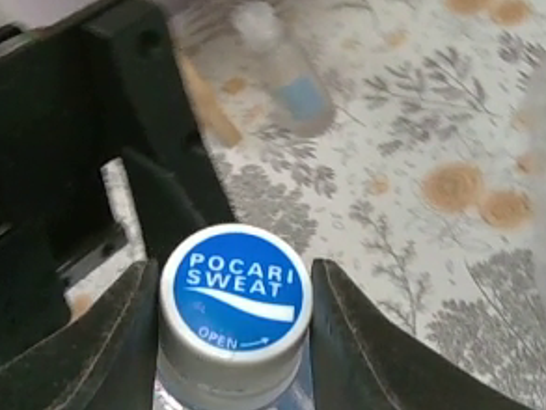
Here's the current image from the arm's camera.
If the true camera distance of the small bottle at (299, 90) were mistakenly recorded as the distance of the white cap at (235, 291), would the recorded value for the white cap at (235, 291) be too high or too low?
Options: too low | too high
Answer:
too high
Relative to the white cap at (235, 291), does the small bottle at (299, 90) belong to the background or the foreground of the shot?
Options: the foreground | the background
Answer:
the background
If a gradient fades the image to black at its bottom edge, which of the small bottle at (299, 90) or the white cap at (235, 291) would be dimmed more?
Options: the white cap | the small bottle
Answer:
the white cap
